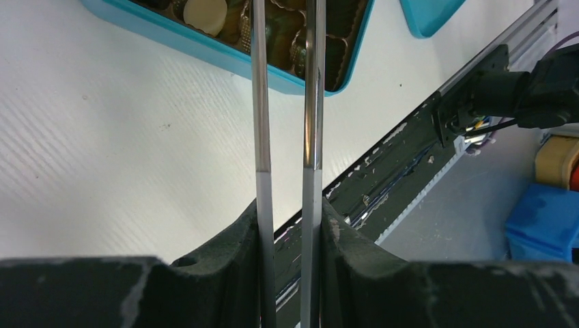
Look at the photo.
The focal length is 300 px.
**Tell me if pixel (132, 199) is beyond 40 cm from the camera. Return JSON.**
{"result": false}

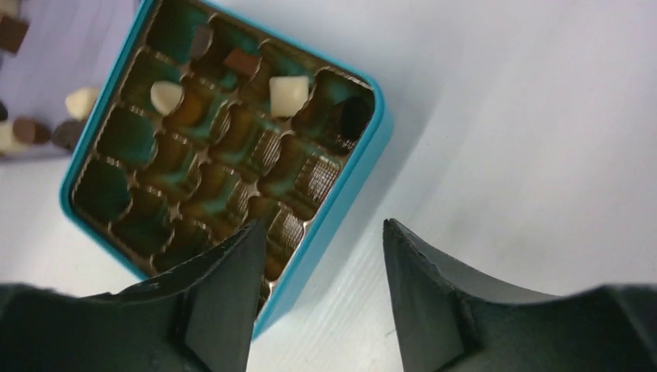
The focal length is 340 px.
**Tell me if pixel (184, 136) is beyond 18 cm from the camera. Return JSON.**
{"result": true}

